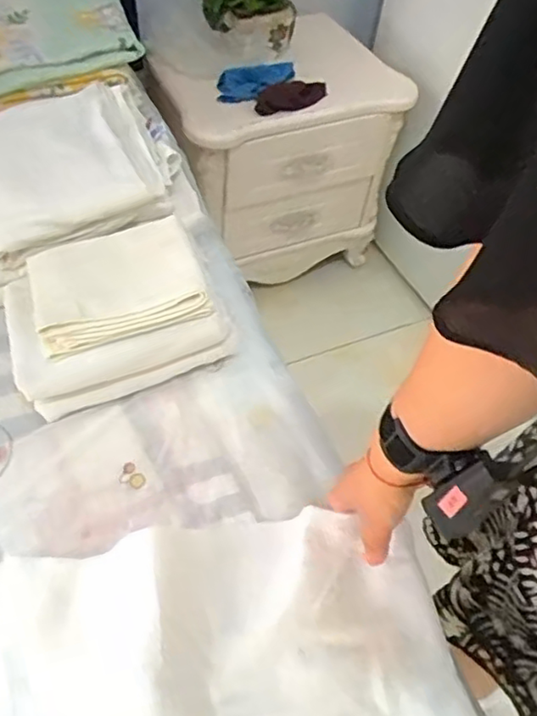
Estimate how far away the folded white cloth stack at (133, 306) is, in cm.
69.9
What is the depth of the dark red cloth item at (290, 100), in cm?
111.6
